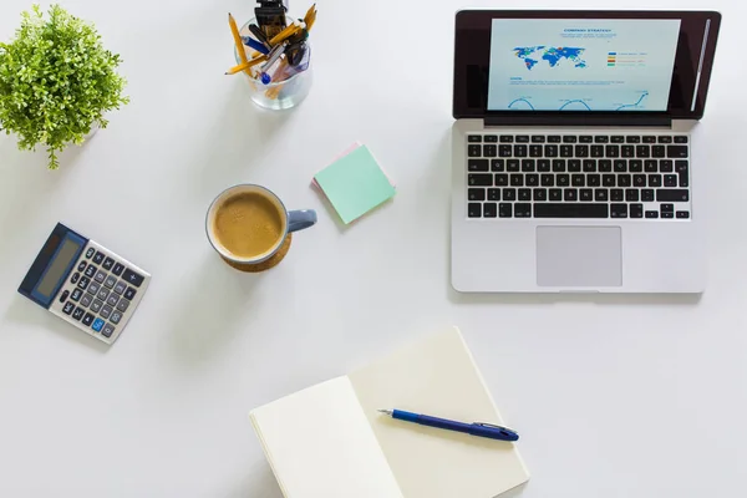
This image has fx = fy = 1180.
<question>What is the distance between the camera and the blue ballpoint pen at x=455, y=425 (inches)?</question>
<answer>52.9 in</answer>
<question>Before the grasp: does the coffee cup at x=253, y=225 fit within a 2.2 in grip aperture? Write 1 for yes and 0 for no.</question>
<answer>0</answer>
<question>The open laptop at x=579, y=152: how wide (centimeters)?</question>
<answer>32.6 cm</answer>
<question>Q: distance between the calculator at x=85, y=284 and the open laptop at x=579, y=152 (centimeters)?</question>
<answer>59.6 cm</answer>
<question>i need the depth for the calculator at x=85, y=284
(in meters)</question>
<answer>1.375 m</answer>
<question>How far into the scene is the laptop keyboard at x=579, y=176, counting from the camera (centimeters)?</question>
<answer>137.4 cm</answer>
